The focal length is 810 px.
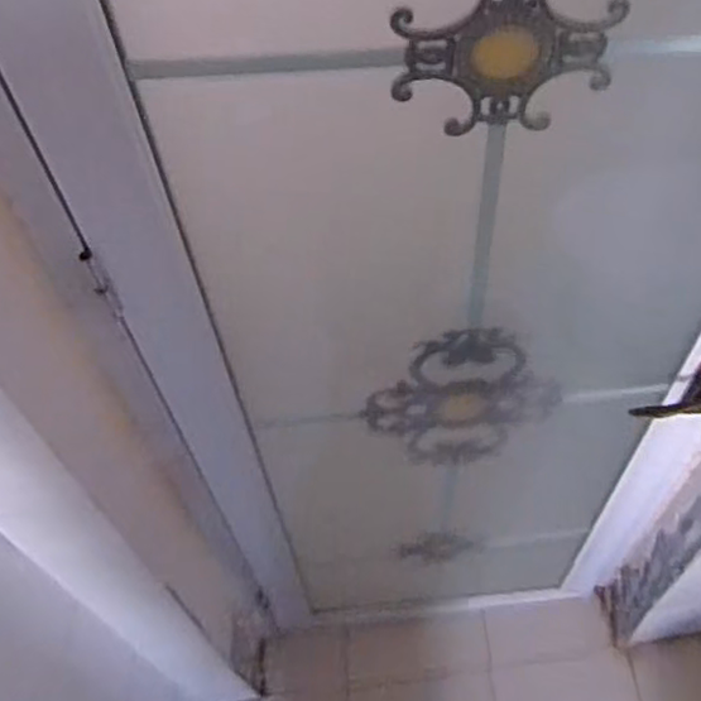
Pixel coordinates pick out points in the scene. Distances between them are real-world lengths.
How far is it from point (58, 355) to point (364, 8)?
46.9 centimetres

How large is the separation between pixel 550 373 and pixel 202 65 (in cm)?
61.7

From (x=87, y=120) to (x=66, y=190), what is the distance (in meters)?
0.073

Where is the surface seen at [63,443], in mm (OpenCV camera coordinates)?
(-289, 81, 896)

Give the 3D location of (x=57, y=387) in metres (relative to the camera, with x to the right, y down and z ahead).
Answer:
(-0.281, 0.023, 0.838)

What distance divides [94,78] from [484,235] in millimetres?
361

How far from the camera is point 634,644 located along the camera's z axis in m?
1.884

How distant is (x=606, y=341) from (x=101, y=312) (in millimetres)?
553

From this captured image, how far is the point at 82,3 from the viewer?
49.1cm

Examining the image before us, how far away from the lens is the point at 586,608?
1922mm

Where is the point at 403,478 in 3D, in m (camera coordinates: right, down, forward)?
(0.131, 0.269, 1.989)

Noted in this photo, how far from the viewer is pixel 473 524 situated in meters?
1.949

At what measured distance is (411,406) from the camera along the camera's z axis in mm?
1052

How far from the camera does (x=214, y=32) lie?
52.0 cm

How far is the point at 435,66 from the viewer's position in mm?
544

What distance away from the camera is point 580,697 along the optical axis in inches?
74.78

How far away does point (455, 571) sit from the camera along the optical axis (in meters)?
1.954
